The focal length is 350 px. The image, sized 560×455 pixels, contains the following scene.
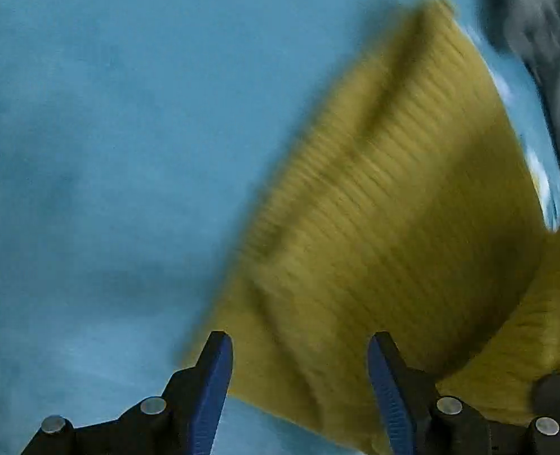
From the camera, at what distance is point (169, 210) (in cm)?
18.3

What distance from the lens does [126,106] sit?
0.166 metres

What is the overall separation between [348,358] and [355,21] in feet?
0.730

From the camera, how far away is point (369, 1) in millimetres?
207

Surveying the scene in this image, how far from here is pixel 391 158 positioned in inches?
7.58

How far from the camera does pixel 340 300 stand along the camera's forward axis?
0.638ft

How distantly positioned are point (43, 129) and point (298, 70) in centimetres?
15.3

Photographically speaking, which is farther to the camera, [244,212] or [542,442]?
[244,212]

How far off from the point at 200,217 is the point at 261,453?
19.4cm

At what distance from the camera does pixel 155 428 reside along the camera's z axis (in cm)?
6.4

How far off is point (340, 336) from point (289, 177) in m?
0.098

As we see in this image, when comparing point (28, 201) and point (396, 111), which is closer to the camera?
point (28, 201)

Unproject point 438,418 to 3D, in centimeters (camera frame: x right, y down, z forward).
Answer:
(3.6, 4.4, 6.5)

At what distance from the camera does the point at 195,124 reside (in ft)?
0.595

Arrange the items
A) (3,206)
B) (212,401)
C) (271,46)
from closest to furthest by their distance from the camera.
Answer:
(212,401)
(3,206)
(271,46)

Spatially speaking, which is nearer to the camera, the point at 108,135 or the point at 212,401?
the point at 212,401

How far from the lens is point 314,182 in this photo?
0.197 meters

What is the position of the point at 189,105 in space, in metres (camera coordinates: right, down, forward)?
(-0.050, -0.068, 0.178)

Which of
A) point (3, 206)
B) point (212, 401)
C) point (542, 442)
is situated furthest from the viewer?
point (3, 206)

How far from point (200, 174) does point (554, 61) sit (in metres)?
0.347

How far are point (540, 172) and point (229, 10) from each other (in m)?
0.353

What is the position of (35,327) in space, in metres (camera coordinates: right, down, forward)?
(-0.142, 0.055, 0.156)

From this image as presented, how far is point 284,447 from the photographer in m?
0.244
